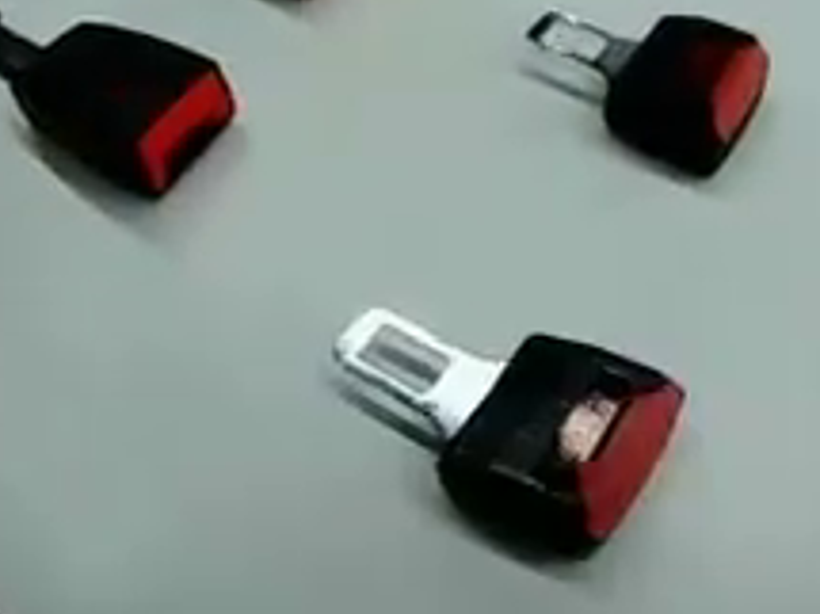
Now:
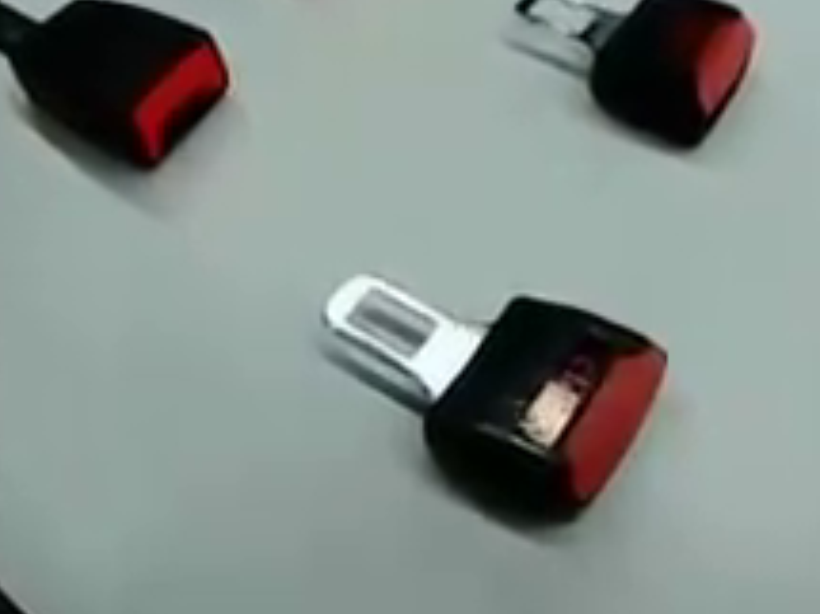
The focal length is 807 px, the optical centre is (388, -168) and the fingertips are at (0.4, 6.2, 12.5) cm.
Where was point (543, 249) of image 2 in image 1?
[555, 282]
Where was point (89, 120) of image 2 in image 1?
[93, 148]
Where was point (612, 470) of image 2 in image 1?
[627, 508]
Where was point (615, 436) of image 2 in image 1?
[631, 474]
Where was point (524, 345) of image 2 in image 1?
[539, 382]
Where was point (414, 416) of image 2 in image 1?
[427, 452]
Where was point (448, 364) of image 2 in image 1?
[462, 400]
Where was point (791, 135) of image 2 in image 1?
[804, 162]
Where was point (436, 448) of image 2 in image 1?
[450, 485]
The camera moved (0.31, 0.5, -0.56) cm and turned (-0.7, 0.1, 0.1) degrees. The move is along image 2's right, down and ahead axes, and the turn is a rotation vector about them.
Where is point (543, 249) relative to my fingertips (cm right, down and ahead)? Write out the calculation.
In image 1: (555, 282)
Lens distortion: too large to triangulate
Estimated depth ≈ 22.0 cm
Right of the camera ≈ 4.7 cm
Down from the camera ≈ 12.8 cm
Offset = (right, down, depth) - fingertips = (4.7, 12.8, 22.0) - (0.4, 6.2, 12.5) = (4.3, 6.6, 9.5) cm
Would closing now pinch that exact spot? no
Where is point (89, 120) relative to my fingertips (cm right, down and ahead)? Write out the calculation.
In image 1: (93, 148)
Lens distortion: too large to triangulate
Estimated depth ≈ 24.9 cm
Right of the camera ≈ -10.2 cm
Down from the camera ≈ 9.8 cm
Offset = (right, down, depth) - fingertips = (-10.2, 9.8, 24.9) - (0.4, 6.2, 12.5) = (-10.6, 3.6, 12.4) cm
Would closing now pinch that exact spot? no
